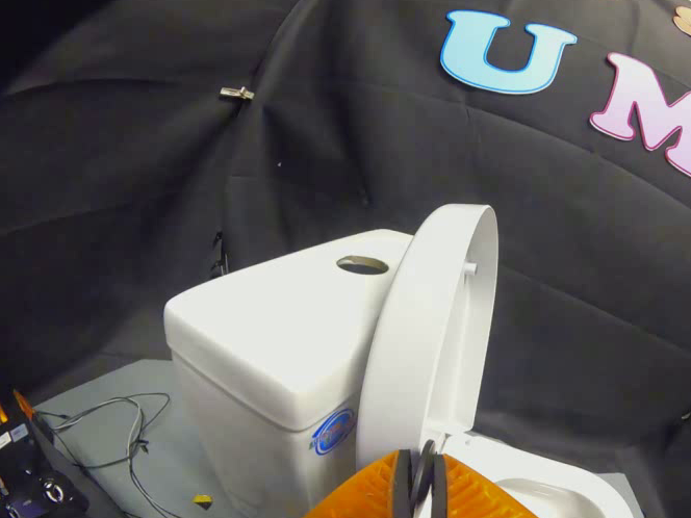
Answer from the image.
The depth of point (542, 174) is 0.650 m.
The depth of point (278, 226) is 1.026 m.
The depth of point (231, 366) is 0.169 m.
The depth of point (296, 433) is 0.158 m.
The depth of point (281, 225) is 1.026 m.
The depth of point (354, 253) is 0.348 m.
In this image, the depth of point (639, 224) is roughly 0.556 m.
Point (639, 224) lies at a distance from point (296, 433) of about 0.813 m.
